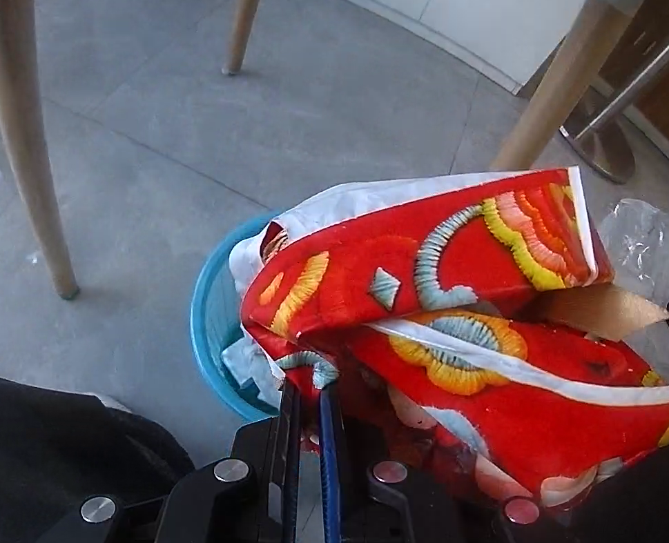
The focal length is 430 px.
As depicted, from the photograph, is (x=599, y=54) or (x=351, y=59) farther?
(x=351, y=59)

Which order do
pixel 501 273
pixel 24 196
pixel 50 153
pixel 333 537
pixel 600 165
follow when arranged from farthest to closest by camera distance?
1. pixel 600 165
2. pixel 50 153
3. pixel 24 196
4. pixel 501 273
5. pixel 333 537

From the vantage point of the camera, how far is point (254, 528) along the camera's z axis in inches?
2.63

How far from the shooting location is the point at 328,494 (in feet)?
0.25

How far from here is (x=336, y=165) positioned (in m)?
0.90

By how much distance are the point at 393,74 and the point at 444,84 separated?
0.554 feet

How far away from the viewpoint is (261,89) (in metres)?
0.94

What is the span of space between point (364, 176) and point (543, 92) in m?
0.54

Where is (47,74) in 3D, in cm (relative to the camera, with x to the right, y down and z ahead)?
(-70.9, -50.8, 80.1)

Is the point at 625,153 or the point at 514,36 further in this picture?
the point at 625,153

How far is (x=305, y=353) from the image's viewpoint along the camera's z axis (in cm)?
10.9

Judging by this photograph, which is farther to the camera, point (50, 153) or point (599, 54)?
point (50, 153)

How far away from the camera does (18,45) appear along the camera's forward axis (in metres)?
0.22

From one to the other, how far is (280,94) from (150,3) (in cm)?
55.1

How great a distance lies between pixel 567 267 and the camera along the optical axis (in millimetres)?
92

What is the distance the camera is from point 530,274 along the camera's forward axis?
9.5 centimetres

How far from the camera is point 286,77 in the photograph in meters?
0.98

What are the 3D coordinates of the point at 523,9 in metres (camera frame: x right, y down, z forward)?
(0.561, -0.765, 0.976)

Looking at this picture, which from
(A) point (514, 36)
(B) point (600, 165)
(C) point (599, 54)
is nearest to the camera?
(C) point (599, 54)

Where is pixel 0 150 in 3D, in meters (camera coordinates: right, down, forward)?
(-0.729, -0.277, 0.694)

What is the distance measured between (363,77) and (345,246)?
1.08 metres

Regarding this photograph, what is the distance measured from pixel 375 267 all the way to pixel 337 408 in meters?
0.04

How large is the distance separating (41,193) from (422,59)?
1133mm
